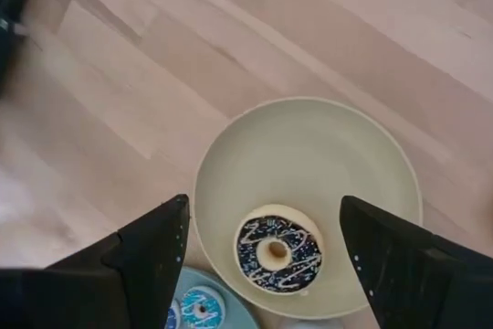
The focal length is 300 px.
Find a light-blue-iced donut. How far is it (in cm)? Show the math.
Pixel: (203, 304)
Opposite edges: (181, 307), (225, 307)
Size in pixels = 225 - 181 = 44 px
Actual size ≈ 4.7 cm
Depth = focal length * actual size / size in pixels = 300 * 4.7 / 44 = 32.0 cm
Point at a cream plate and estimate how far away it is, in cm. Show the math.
Pixel: (302, 153)
Opposite edges: (242, 296), (363, 114)
Size in pixels = sqrt((363 - 242)^2 + (296 - 114)^2) = 219 px
Actual size ≈ 19.7 cm
Depth = focal length * actual size / size in pixels = 300 * 19.7 / 219 = 27.0 cm
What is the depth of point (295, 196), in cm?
28.4
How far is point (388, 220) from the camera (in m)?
0.084
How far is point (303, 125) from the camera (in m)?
0.264
